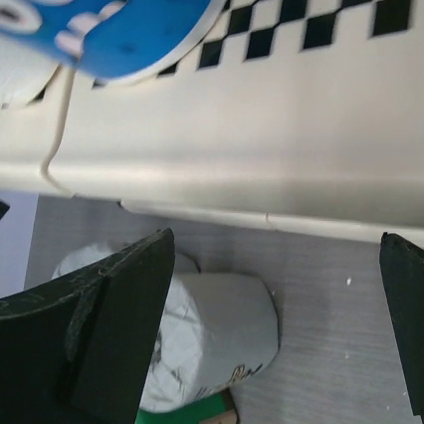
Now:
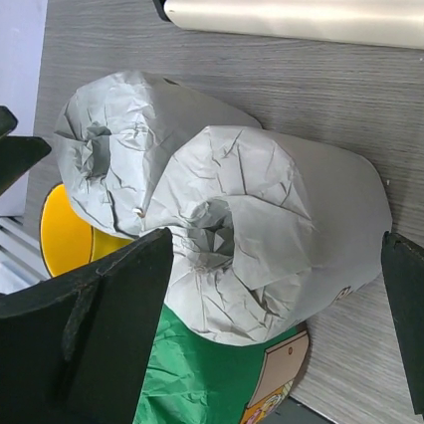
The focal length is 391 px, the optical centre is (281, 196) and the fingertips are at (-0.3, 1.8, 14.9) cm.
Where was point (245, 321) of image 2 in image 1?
[170, 392]
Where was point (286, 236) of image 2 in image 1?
[187, 335]
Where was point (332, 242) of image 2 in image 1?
[218, 335]
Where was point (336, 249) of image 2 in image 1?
[225, 340]
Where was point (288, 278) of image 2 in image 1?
[190, 359]
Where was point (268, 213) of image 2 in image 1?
[177, 323]
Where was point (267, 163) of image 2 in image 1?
[176, 295]
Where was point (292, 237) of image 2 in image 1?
[190, 335]
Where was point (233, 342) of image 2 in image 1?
[164, 408]
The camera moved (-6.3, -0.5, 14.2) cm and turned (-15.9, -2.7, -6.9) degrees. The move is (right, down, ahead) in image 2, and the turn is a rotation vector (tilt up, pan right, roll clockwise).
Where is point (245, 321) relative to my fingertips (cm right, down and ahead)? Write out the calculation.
Match in image 1: (170, 392)
Lens distortion: small
Corrected for the turn = (170, 392) rotated by (15.9, 2.7, 6.9) degrees = (184, 257)
Shift in y = 257 - 321 = -64 px
Pixels from centre = 257 - 196 = 61 px
Depth = (focal length * move down - pixels from centre * move ahead) / shift = (391 * (-0.5) - 61 * 14.2) / (-64) = (-195.5 - 866.2) / (-64) = -1061.7 / (-64) = 16.6 cm
Right of the camera = (x - centre x) * depth / focal length = (245 - 281) * 16.6 / 391 = -1.5 cm
Down from the camera = (y - centre y) * depth / focal length = (321 - 196) * 16.6 / 391 = 5.3 cm
Offset = (right, down, depth) - fingertips = (-1.5, 5.3, 16.6) - (-0.3, 1.8, 14.9) = (-1.2, 3.5, 1.7) cm
Is that point where the fingertips would close? no
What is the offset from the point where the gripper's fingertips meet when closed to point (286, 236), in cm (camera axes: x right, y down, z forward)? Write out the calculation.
Match in image 1: (187, 335)
Lens distortion: small
Corrected for the turn = (187, 335) rotated by (15.9, 2.7, 6.9) degrees = (202, 210)
Shift in x = 202 - 286 = -84 px
Pixels from centre = 202 - 281 = -79 px
Depth = (focal length * move right - pixels from centre * move ahead) / shift = (391 * (-6.3) - (-79) * 14.2) / (-84) = (-2463.3 - (-1121.8)) / (-84) = -1341.5 / (-84) = 16.0 cm
Right of the camera = (x - centre x) * depth / focal length = (286 - 281) * 16.0 / 391 = 0.2 cm
Down from the camera = (y - centre y) * depth / focal length = (236 - 196) * 16.0 / 391 = 1.6 cm
Offset = (right, down, depth) - fingertips = (0.2, 1.6, 16.0) - (-0.3, 1.8, 14.9) = (0.5, -0.2, 1.1) cm
Is that point where the fingertips would close? maybe
